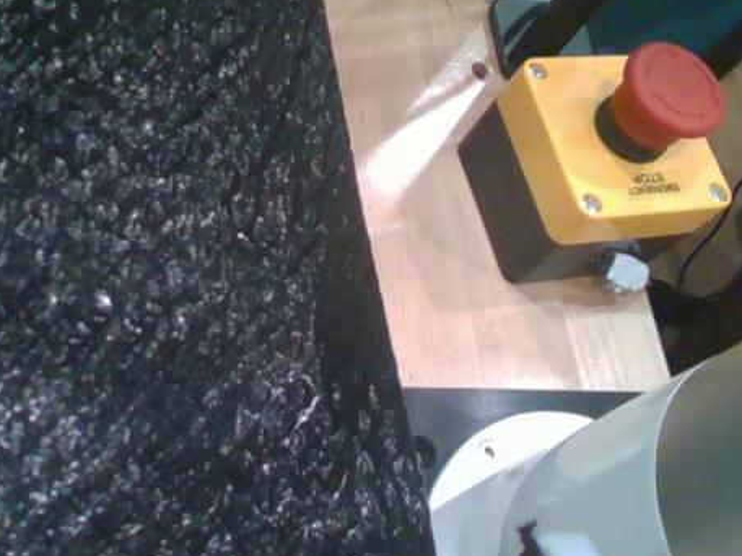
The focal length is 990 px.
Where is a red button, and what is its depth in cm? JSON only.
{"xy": [667, 99], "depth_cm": 34.0}
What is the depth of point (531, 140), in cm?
37.3
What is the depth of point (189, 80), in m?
0.295
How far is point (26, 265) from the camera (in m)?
0.245
